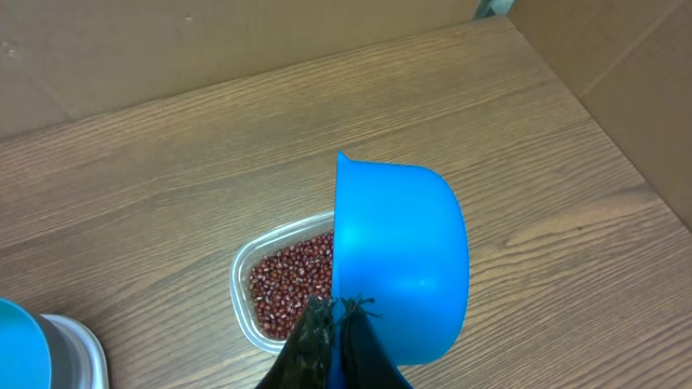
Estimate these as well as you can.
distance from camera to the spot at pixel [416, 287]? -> 9.2 centimeters
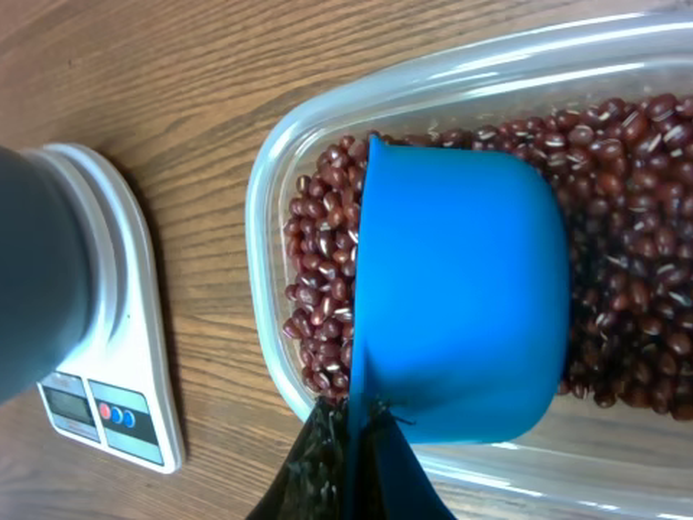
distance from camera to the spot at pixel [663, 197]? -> 12.0 centimeters
